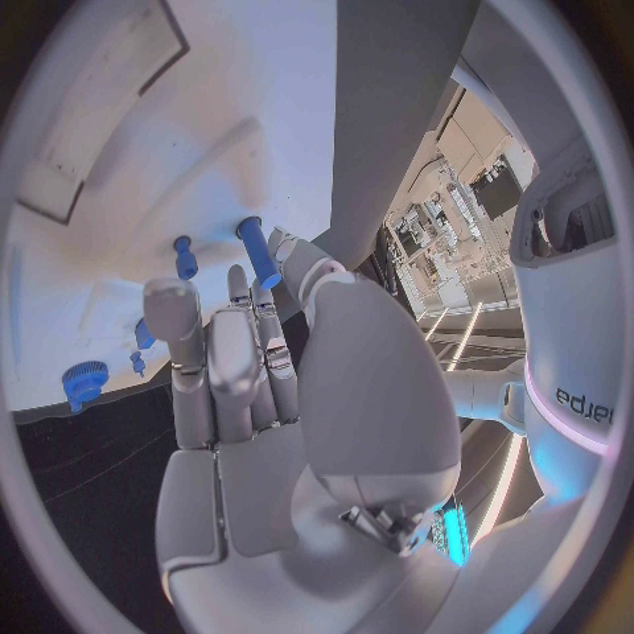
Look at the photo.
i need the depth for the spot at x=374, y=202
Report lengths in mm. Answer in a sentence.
The depth is 245 mm.
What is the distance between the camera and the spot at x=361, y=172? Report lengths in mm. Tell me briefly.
Close to 162 mm.
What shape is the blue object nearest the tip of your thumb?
It is a cylinder.
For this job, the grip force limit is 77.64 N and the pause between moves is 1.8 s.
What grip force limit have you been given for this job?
77.64 N
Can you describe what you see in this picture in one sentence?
A grey robotic hand reaches toward several blue parts on a pale surface, with part of a white robot and some bright light strips visible on the right.
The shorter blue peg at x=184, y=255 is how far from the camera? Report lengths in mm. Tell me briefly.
89 mm from the camera.
